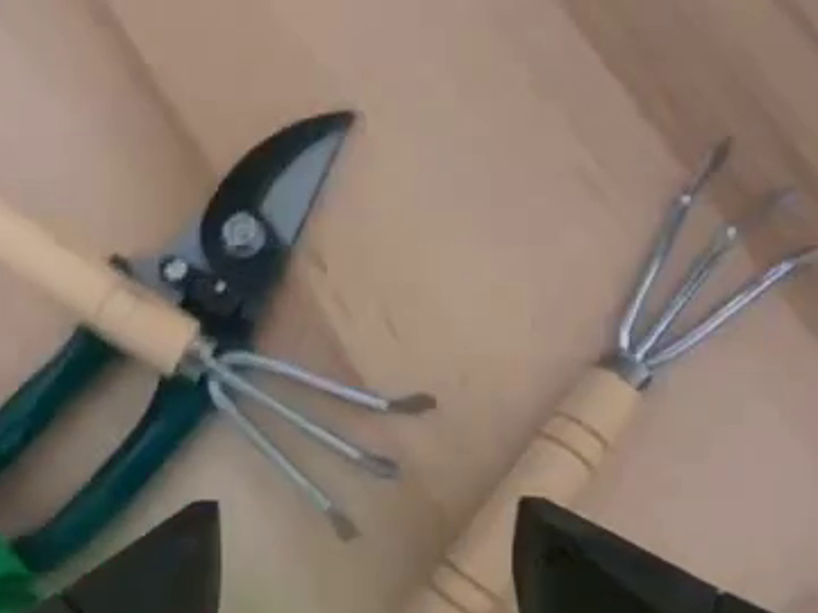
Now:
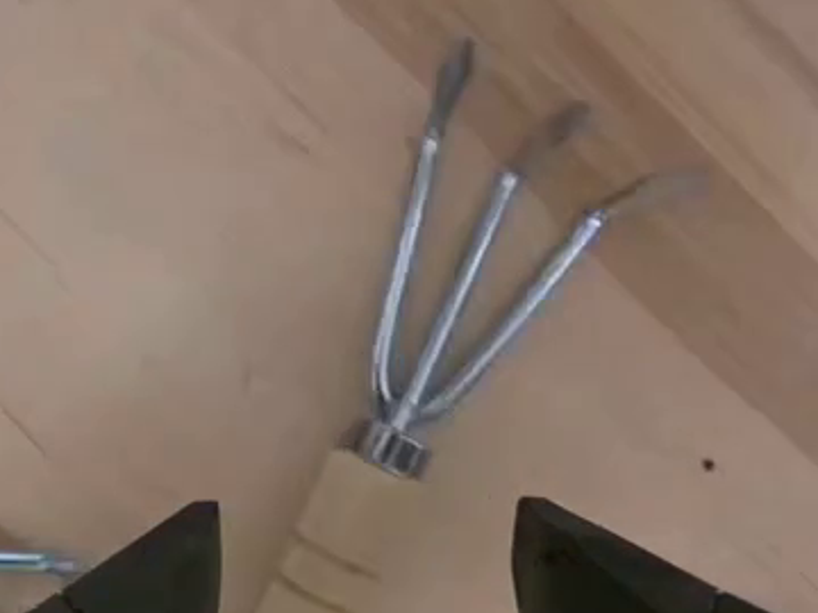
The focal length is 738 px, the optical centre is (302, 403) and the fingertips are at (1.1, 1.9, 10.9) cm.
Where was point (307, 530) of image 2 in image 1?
[566, 408]
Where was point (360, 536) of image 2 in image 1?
[602, 418]
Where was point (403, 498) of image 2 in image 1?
[634, 403]
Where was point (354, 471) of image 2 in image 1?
[605, 380]
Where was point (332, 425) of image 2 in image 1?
[590, 355]
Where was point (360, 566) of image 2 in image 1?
[600, 433]
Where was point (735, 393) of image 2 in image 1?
out of view
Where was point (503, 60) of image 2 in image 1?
[739, 157]
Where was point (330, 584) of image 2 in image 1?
[579, 440]
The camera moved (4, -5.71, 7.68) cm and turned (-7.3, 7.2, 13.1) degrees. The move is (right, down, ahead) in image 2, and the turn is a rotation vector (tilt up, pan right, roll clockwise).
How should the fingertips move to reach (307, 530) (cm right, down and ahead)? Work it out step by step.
Same point in image 1: (566, 408)
Lens distortion: small
With the camera's turn undone = (566, 408) rotated by (7.3, -7.2, -13.1) degrees = (452, 267)
Parallax in y = 267 - 530 = -263 px
Pixels from centre = 267 - 403 = -136 px
Depth = (focal length * move down - pixels from centre * move ahead) / parallax = (738 * (-5.71) - (-136) * 7.68) / (-263) = (-4213.98 - (-1044.48)) / (-263) = -3169.5 / (-263) = 12.1 cm
Right of the camera = (x - centre x) * depth / focal length = (307 - 302) * 12.1 / 738 = 0.1 cm
Down from the camera = (y - centre y) * depth / focal length = (530 - 403) * 12.1 / 738 = 2.1 cm
From the fingertips = (right, down, depth) - fingertips = (0.1, 2.1, 12.1) - (1.1, 1.9, 10.9) = (-1.0, 0.2, 1.2) cm
Between the fingers? maybe
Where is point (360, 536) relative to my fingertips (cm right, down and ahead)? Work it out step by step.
Same point in image 1: (602, 418)
Lens distortion: small
With the camera's turn undone = (602, 418) rotated by (7.3, -7.2, -13.1) degrees = (487, 269)
Parallax in y = 269 - 536 = -267 px
Pixels from centre = 269 - 403 = -134 px
Depth = (focal length * move down - pixels from centre * move ahead) / parallax = (738 * (-5.71) - (-134) * 7.68) / (-267) = (-4213.98 - (-1029.12)) / (-267) = -3184.86 / (-267) = 11.9 cm
Right of the camera = (x - centre x) * depth / focal length = (360 - 302) * 11.9 / 738 = 0.9 cm
Down from the camera = (y - centre y) * depth / focal length = (536 - 403) * 11.9 / 738 = 2.1 cm
From the fingertips = (right, down, depth) - fingertips = (0.9, 2.1, 11.9) - (1.1, 1.9, 10.9) = (-0.2, 0.2, 1.0) cm
Between the fingers? maybe
